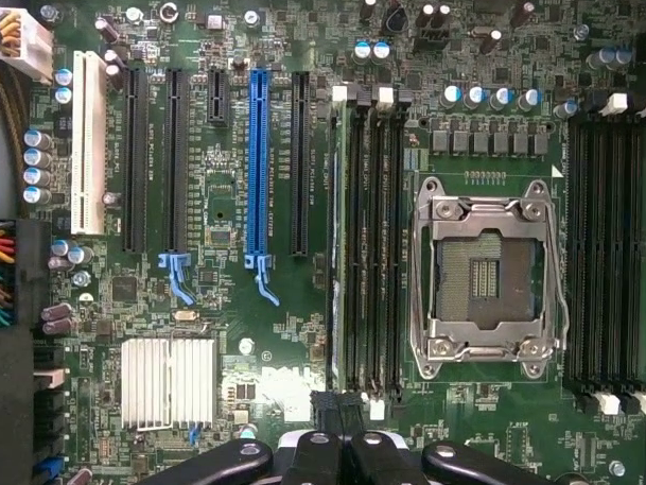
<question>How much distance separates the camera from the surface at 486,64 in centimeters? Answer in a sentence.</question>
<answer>Relative to the camera, the surface at 486,64 sits at a depth of 22.0 cm.</answer>
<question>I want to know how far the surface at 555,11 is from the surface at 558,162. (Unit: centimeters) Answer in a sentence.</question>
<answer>A straight line from the surface at 555,11 to the surface at 558,162 would be 8.0 cm long.</answer>
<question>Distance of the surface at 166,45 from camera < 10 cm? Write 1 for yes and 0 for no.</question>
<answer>0</answer>
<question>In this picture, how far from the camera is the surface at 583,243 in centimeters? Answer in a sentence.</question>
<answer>The image puts the surface at 583,243 at a depth of 21.9 cm.</answer>
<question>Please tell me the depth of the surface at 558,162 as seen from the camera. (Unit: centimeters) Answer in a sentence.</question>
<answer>The surface at 558,162 has a depth from the camera of 22.1 cm.</answer>
